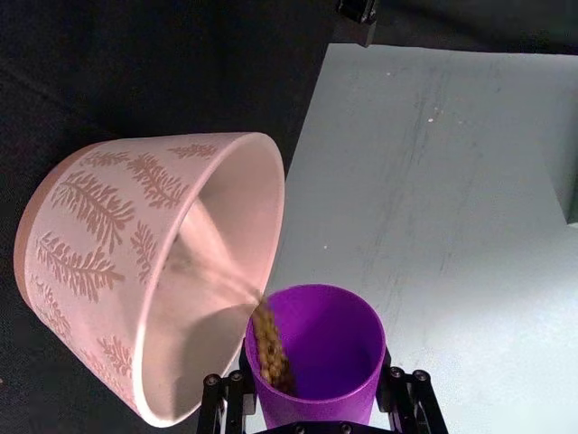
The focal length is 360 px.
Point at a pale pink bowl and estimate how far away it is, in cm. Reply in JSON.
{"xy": [147, 237], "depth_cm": 11.4}
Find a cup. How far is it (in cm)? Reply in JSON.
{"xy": [331, 332], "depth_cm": 16.5}
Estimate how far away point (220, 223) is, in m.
0.231
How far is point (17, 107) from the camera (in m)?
0.138
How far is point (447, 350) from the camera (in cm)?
67.8
